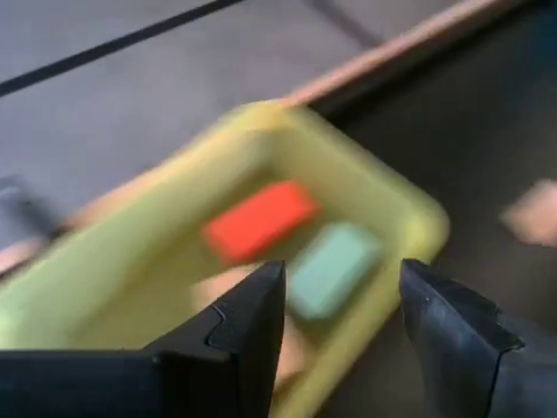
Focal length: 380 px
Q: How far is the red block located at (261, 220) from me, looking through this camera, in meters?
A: 0.23m
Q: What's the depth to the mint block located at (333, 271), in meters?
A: 0.20m
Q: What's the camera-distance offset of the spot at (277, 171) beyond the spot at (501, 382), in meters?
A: 0.21m
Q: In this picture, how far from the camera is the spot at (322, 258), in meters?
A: 0.21m
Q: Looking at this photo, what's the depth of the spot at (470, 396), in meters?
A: 0.07m
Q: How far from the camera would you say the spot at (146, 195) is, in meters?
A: 0.21m
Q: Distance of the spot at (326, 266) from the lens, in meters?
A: 0.21m
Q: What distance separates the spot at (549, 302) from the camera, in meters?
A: 0.23m
